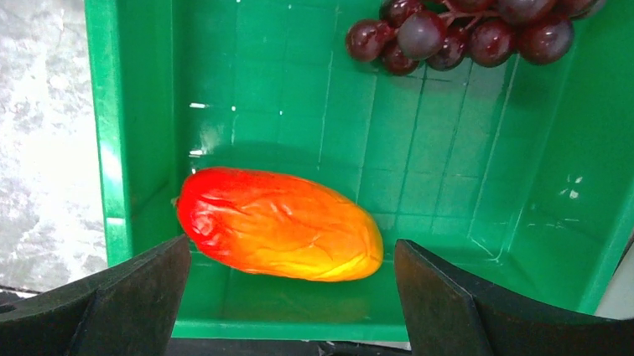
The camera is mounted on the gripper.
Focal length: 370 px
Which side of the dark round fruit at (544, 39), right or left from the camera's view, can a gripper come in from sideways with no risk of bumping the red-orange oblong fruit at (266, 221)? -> right
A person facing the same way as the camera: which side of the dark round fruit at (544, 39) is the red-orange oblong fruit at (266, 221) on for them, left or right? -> left
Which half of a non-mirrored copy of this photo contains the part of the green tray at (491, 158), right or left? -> right
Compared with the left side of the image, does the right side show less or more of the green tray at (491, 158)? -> more
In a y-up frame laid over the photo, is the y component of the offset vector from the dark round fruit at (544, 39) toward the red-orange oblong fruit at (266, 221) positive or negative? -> negative
